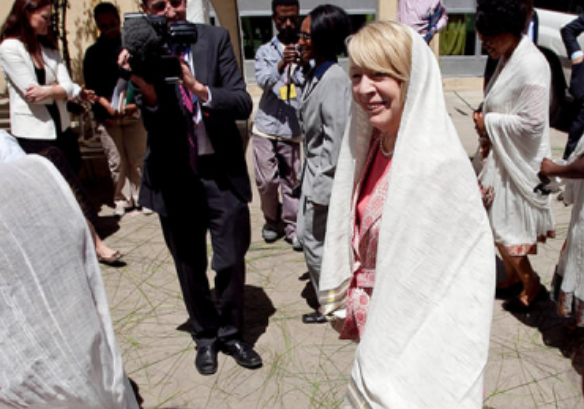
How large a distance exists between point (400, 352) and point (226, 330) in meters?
2.06

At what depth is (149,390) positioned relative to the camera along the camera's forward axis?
12.9 ft

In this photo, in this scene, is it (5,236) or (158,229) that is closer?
(5,236)

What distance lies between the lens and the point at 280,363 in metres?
4.10

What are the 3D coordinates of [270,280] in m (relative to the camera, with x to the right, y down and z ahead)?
(-0.15, 0.59, 5.25)

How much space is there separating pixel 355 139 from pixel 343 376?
165 cm

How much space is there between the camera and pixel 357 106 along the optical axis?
2.78 m

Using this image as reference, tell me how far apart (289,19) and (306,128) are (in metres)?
1.21

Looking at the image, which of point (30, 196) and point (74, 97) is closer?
point (30, 196)

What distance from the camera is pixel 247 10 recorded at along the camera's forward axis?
12.1 metres

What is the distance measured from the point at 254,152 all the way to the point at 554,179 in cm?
249

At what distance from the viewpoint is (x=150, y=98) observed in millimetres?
3638

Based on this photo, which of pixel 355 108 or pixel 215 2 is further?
pixel 215 2

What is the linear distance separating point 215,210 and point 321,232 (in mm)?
1015

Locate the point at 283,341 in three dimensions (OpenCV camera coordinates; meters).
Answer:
(-0.05, 0.90, 4.36)

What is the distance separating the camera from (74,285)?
165 centimetres

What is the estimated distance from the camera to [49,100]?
5748mm

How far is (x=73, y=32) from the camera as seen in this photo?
35.7 feet

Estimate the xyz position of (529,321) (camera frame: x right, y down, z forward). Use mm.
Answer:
(1636, 797, 4390)

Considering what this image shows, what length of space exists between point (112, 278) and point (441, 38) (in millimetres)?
8508

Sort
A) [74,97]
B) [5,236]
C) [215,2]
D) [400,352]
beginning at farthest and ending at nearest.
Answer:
[215,2] → [74,97] → [400,352] → [5,236]

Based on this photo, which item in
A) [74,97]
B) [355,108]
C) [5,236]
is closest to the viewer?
[5,236]

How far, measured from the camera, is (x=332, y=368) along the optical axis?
4004 millimetres
